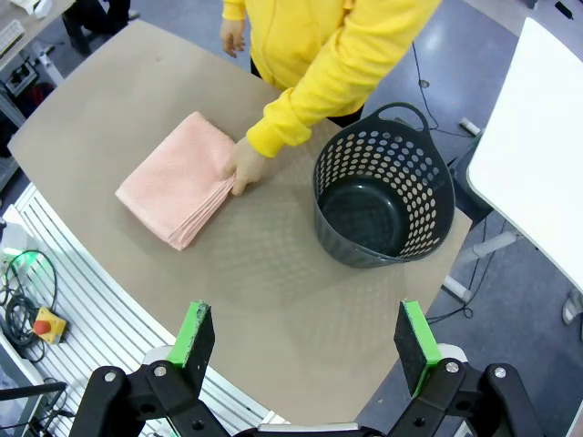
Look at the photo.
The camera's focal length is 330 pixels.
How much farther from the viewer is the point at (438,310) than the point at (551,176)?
29.5 inches.

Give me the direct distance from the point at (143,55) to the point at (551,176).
50.3 inches.

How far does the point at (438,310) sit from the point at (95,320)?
58.9 inches.

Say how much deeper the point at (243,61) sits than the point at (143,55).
43.0 inches.

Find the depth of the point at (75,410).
25.6 inches.

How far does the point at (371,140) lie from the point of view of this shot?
22.3 inches.

